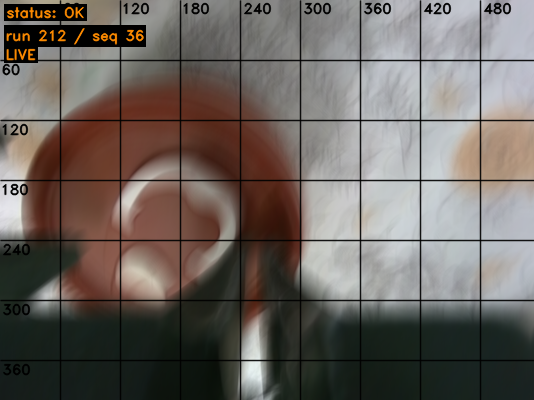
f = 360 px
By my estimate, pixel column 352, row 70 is 17.8cm from the camera.
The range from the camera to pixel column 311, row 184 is 20.3cm.
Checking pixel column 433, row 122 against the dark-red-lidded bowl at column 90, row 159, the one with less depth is the dark-red-lidded bowl at column 90, row 159.
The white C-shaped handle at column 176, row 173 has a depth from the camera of 13.1cm.
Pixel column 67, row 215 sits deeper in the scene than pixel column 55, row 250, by 2.7cm.
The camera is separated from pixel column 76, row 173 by 13.5cm.
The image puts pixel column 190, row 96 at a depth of 12.6cm.
